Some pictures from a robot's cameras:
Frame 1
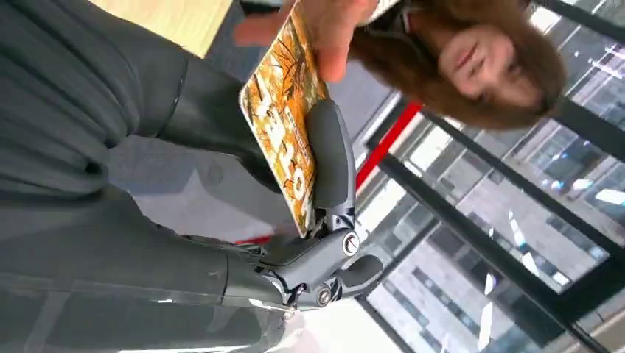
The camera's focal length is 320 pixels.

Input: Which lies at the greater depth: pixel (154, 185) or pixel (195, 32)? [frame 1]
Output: pixel (154, 185)
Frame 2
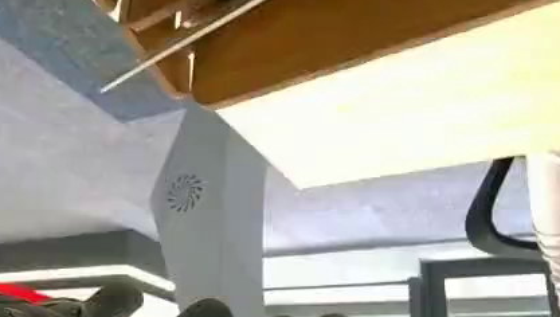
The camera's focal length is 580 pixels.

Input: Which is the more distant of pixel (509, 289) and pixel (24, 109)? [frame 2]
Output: pixel (509, 289)
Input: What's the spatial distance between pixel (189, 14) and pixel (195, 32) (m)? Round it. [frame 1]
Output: roughly 0.03 meters
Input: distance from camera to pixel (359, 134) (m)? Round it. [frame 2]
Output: roughly 0.52 meters
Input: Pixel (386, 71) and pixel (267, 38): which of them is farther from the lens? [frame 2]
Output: pixel (386, 71)
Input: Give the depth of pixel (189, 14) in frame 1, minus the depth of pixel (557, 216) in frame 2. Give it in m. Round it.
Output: -0.30 meters
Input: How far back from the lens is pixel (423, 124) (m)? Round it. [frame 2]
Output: roughly 0.50 meters
